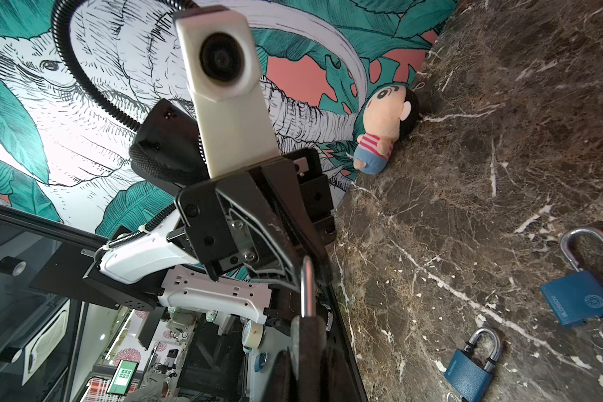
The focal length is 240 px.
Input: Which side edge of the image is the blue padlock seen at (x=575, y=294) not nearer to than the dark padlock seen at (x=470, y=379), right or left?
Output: Left
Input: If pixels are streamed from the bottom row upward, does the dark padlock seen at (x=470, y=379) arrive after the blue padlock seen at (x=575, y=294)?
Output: No
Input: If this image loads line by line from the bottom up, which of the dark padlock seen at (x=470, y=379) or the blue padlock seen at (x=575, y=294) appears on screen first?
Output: The dark padlock
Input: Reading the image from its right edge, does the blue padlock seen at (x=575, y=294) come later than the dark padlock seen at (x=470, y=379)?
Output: No
